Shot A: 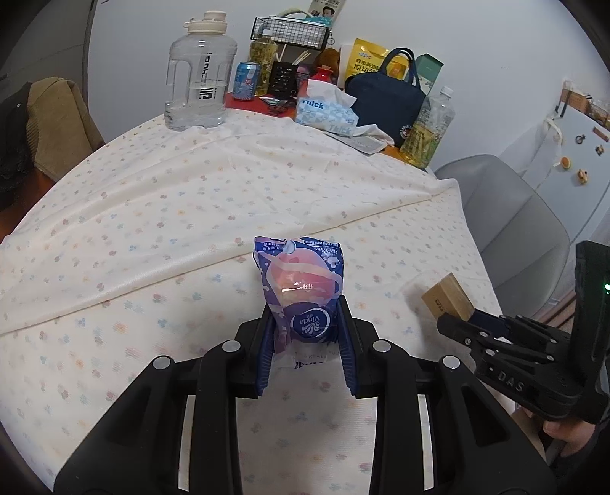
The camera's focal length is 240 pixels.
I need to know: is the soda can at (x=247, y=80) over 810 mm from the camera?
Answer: nope
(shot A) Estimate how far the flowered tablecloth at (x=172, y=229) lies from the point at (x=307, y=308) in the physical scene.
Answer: 161 mm
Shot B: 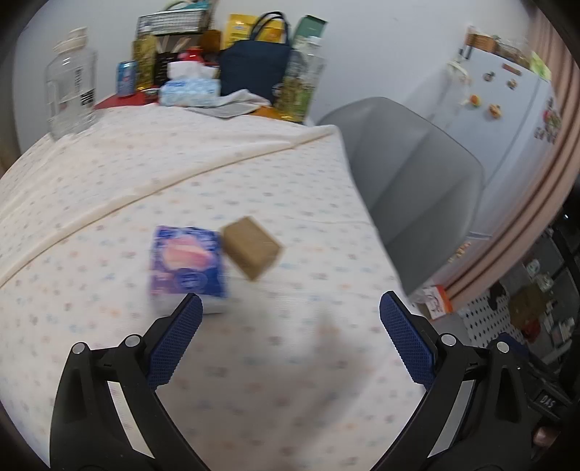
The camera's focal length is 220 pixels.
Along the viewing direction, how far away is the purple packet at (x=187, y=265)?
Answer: 149 mm
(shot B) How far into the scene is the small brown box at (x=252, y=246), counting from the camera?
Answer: 171 mm
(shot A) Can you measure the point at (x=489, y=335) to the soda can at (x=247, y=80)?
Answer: 692 mm
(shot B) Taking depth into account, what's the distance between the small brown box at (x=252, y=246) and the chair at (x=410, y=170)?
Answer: 484 mm
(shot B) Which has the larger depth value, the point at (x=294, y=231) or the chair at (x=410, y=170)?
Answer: the chair at (x=410, y=170)
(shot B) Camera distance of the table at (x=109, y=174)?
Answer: 210 mm
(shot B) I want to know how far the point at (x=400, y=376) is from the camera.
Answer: 151 mm
